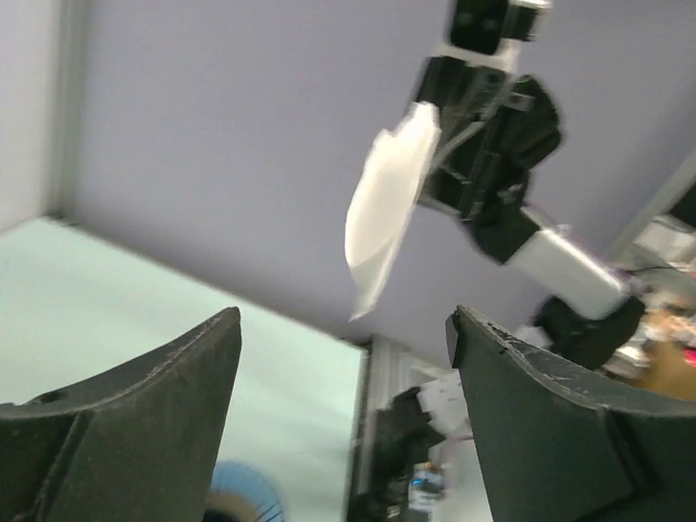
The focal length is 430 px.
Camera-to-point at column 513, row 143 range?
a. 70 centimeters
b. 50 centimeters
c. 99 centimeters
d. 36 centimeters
d
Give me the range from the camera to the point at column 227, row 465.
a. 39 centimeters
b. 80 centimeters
a
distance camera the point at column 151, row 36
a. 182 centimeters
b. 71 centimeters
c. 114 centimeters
b
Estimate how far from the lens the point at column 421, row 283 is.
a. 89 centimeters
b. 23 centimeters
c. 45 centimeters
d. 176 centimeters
a
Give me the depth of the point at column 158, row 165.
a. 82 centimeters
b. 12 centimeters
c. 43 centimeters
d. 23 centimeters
a
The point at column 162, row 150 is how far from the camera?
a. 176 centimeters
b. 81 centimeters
b
